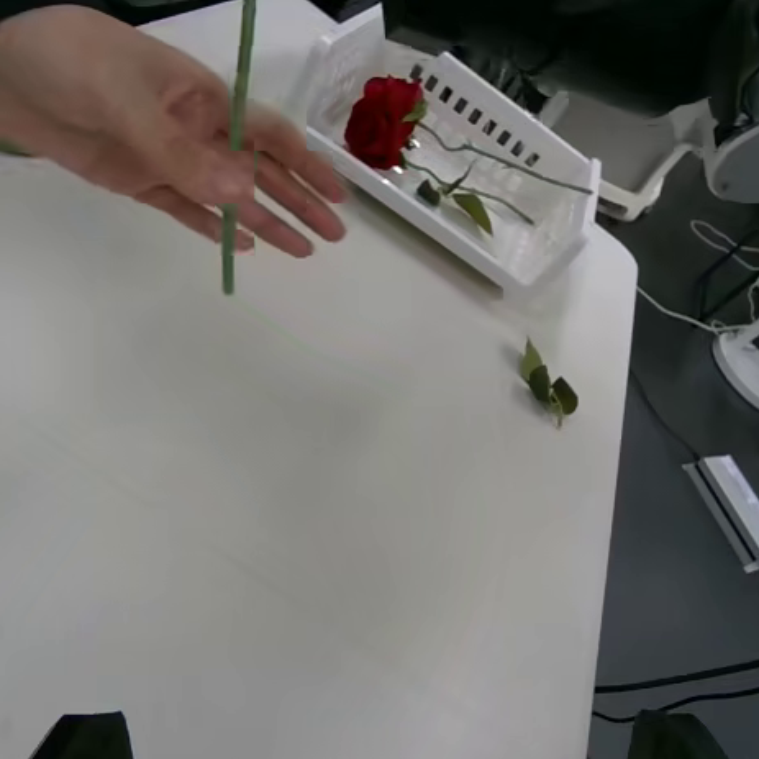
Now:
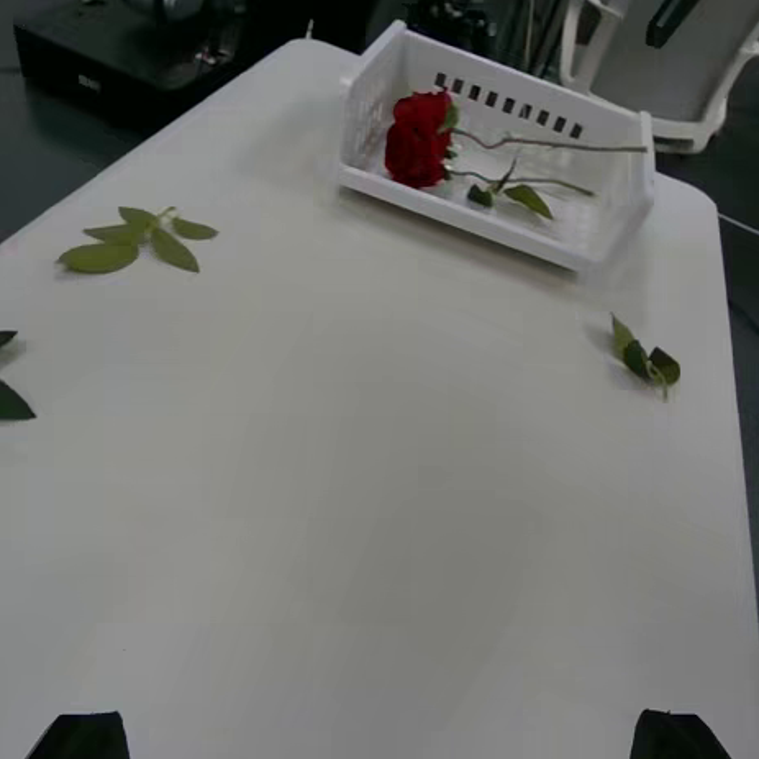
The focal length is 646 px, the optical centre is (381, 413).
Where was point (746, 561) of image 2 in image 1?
[600, 591]
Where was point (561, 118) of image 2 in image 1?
[520, 143]
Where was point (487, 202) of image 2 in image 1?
[435, 201]
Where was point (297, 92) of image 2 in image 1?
[271, 41]
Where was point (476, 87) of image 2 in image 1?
[448, 89]
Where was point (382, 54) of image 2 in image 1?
[365, 29]
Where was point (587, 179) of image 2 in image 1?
[531, 207]
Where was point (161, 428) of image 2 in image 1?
[49, 334]
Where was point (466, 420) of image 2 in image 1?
[370, 402]
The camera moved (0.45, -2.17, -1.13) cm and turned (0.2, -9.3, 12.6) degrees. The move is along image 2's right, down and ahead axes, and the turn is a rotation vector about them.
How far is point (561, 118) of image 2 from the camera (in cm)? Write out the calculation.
Match in image 1: (520, 143)
Lens distortion: small
With the camera's turn undone = (520, 143) rotated by (-0.2, 9.3, -12.6) degrees = (567, 98)
Disparity in y = 98 - 118 = -20 px
Pixels from centre = 98 - 413 = -315 px
Depth = (focal length · move down - pixels from centre · move ahead) / disparity = (646 · (-2.17) - (-315) · (-1.13)) / (-20) = (-1401.82 - 355.95) / (-20) = -1757.77 / (-20) = 87.9 cm
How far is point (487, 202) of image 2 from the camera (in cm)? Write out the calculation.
Match in image 1: (435, 201)
Lens distortion: small
With the camera's turn undone = (435, 201) rotated by (-0.2, 9.3, -12.6) degrees = (493, 181)
Disparity in y = 181 - 202 = -21 px
Pixels from centre = 181 - 413 = -232 px
Depth = (focal length · move down - pixels from centre · move ahead) / disparity = (646 · (-2.17) - (-232) · (-1.13)) / (-21) = (-1401.82 - 262.16) / (-21) = -1663.98 / (-21) = 79.2 cm
